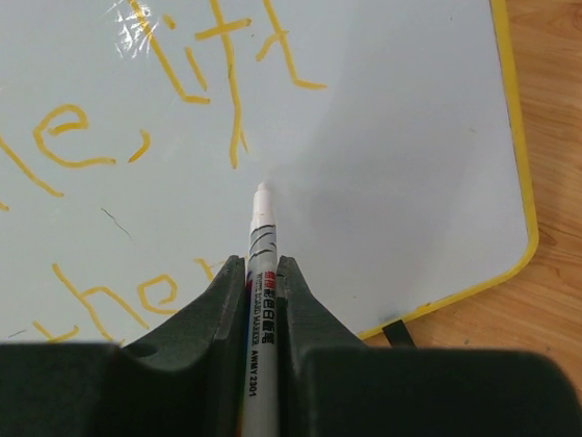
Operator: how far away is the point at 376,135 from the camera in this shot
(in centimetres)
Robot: Approximately 19.7 cm.
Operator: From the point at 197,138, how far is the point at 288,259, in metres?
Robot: They're about 0.075 m apart.
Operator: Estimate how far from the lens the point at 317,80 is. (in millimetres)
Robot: Maybe 180 mm.
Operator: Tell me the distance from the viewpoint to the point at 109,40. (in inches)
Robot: Roughly 6.3 in.
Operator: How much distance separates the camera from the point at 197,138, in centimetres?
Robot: Around 18.7 cm.
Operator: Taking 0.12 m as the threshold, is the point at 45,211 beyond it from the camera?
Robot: yes
